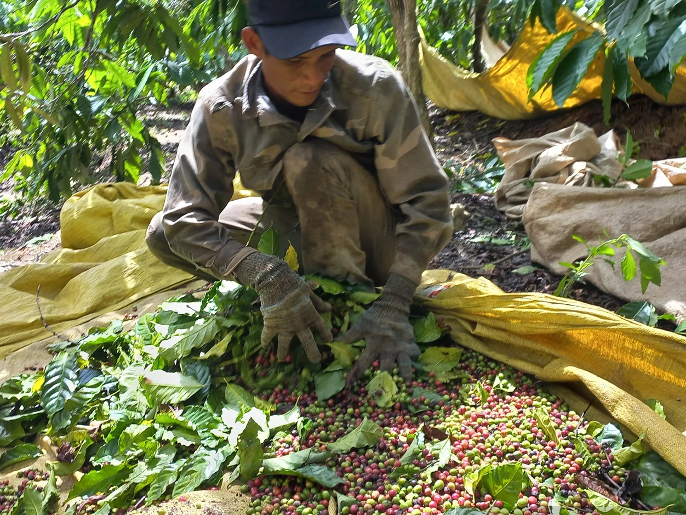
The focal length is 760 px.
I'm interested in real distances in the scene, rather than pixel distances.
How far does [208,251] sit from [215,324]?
23 centimetres

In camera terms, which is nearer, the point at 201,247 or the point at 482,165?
the point at 201,247

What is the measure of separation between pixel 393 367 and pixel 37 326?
4.20ft

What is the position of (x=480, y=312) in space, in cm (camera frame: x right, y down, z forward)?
(37, 15, 207)

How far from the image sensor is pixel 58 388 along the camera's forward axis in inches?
80.9

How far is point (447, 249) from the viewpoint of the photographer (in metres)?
3.12

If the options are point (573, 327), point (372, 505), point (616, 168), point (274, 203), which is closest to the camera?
point (372, 505)

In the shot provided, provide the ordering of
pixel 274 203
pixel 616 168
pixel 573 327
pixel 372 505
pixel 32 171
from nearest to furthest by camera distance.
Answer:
pixel 372 505, pixel 573 327, pixel 274 203, pixel 616 168, pixel 32 171

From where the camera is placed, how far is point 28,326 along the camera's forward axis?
8.19ft

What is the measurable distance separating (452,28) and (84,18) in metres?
2.70

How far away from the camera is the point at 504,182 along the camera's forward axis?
3423 millimetres

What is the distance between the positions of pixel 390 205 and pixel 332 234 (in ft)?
0.71

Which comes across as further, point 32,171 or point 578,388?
point 32,171

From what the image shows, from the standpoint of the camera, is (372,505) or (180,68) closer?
(372,505)

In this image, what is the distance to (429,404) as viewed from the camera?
1880 mm

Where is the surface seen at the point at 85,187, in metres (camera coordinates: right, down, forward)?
(-1.66, -0.45, 4.80)

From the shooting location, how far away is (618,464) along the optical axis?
1.65 m

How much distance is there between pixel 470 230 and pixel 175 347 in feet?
5.38

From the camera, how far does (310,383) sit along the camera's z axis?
6.54 ft

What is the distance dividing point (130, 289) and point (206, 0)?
7.17 feet

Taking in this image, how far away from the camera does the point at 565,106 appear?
13.6 ft

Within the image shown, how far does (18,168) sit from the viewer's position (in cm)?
457

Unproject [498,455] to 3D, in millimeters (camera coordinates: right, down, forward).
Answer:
(343, 436, 1698)
